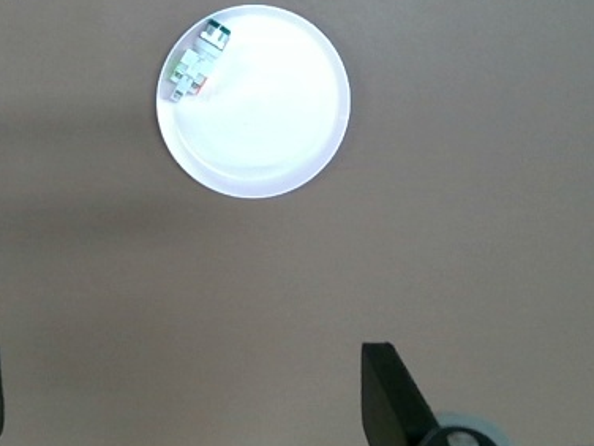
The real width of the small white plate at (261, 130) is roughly 18.4 cm.
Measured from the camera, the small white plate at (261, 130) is 60.0 cm away.
